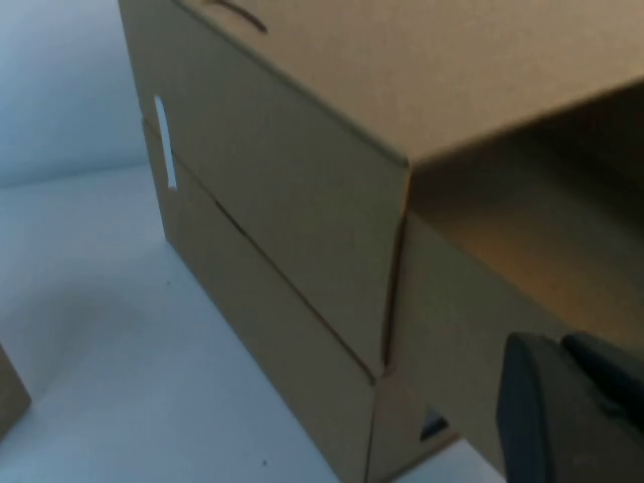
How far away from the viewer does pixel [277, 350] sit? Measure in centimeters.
The camera is 46.6 cm from pixel [277, 350].
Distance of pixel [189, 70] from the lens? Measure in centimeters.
I'd estimate 39.2 cm.
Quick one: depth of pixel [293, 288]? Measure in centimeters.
It's roughly 39.0 cm from the lens.
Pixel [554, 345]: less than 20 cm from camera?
Yes
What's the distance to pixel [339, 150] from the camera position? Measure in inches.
Looks like 10.8 in.
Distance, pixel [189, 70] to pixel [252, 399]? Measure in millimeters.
They're about 261 mm apart.
